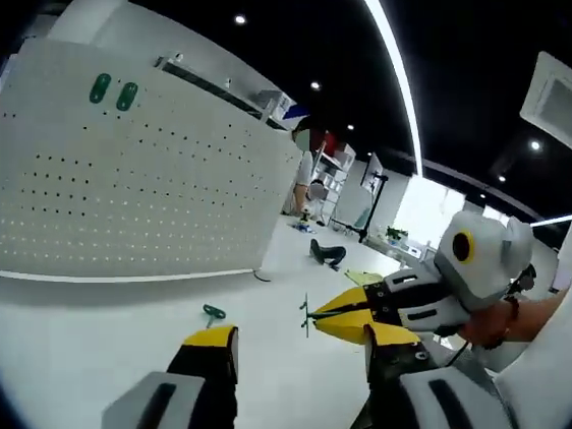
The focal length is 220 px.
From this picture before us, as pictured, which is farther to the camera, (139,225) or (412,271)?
(139,225)

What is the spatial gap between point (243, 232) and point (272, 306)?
0.621 ft

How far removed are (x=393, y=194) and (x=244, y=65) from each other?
4.811 meters

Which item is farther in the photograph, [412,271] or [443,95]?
[443,95]

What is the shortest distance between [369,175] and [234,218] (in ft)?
6.079

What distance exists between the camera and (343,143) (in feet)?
16.635

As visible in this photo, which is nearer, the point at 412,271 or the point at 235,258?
the point at 412,271

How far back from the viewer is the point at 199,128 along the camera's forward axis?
0.336 m

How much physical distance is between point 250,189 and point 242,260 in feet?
0.634

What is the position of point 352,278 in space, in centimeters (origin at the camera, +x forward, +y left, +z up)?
(82.6, -27.3, -26.0)

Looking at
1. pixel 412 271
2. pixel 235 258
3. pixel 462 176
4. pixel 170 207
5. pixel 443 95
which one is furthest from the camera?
pixel 462 176

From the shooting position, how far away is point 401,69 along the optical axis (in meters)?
1.585

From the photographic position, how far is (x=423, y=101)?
2485mm

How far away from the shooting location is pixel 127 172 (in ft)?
0.878

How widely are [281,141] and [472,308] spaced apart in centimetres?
48.4

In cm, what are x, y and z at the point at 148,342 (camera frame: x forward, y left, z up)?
(21.8, 20.0, -17.6)

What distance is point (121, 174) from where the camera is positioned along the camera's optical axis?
0.855ft

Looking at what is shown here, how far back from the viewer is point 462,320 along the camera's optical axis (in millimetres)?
110

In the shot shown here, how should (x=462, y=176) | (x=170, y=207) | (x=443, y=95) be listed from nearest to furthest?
(x=170, y=207) → (x=443, y=95) → (x=462, y=176)

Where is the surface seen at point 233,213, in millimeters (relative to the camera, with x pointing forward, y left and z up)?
(473, 118, 2)

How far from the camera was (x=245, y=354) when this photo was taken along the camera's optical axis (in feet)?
0.922

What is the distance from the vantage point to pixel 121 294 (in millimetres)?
276

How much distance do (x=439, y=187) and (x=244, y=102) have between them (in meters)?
5.181
